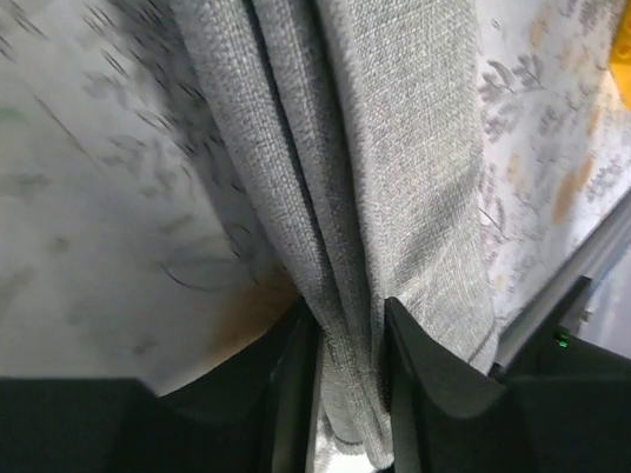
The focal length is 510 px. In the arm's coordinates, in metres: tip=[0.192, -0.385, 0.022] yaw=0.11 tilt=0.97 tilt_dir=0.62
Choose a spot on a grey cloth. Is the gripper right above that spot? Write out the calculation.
Grey cloth: at (330, 32)
Spot straight below the gripper: (348, 302)
Gap right in the image ≈ -0.010 m
Gap up in the image ≈ 0.075 m
Image right, in the arm's axes = (cos(yaw), sin(yaw)) = (cos(0.11), sin(0.11)) = (0.994, 0.110)
Image up, in the arm's axes = (-sin(yaw), cos(yaw)) = (-0.110, 0.994)
Move = gap right × image right + gap up × image up = -0.010 × (0.994, 0.110) + 0.075 × (-0.110, 0.994) = (-0.018, 0.073) m
New position = tip + move = (0.192, -0.385) + (-0.018, 0.073) = (0.174, -0.312) m
Length of the move = √((-0.018)² + 0.073²) = 0.075 m
Lined up (within 0.02 m)? 0.075 ≥ 0.02, so no
